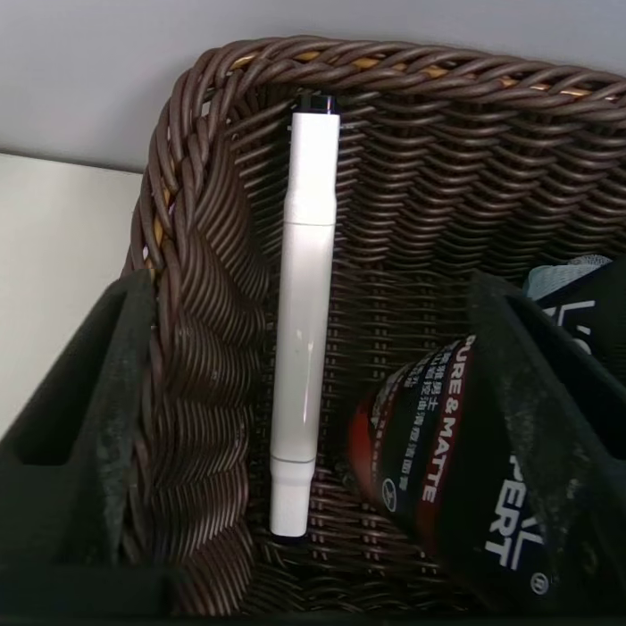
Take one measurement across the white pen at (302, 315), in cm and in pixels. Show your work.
True span ≈ 1.5 cm
Edge pixels: (278, 314), (327, 317)
Apparent span = sqrt((327 - 278)^2 + (317 - 314)^2) = 49 px
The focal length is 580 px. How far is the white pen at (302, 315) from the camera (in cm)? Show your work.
Depth = focal length * true span / apparent span = 580 * 1.5 / 49 = 17.8 cm
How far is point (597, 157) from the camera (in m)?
0.18
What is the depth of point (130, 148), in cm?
25.7
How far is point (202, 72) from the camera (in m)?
0.16
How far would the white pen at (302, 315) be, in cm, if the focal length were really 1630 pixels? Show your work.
Depth = focal length * true span / apparent span = 1630 * 1.5 / 49 = 49.9 cm
